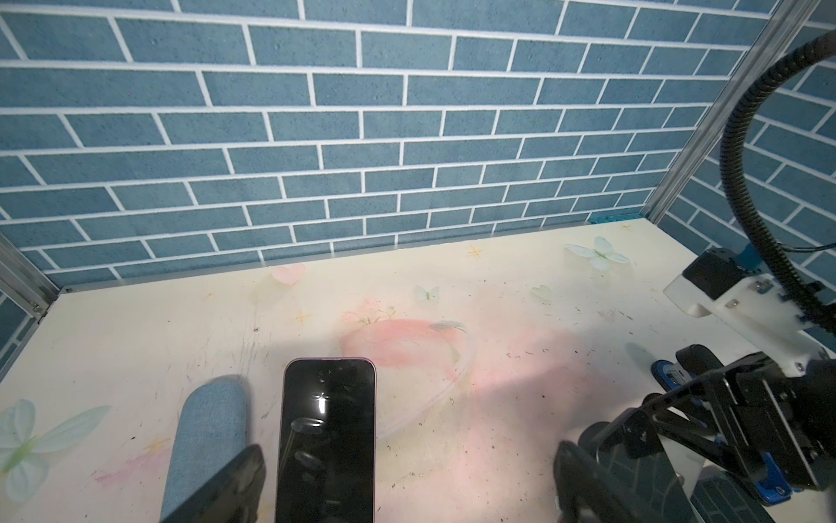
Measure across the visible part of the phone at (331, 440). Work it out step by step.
True size ~ 7.0 cm
Edge pixels: (280, 440), (374, 441)
Size in pixels = sqrt((374 - 280)**2 + (441 - 440)**2) = 94 px
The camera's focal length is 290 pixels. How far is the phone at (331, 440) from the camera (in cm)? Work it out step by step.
Distance = focal length * true size / size in pixels = 290 * 7.0 / 94 = 21.6 cm
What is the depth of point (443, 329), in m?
0.43
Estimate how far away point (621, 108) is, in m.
0.51
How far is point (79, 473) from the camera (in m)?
0.28
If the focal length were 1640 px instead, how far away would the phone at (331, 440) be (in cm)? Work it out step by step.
Distance = focal length * true size / size in pixels = 1640 * 7.0 / 94 = 122.1 cm
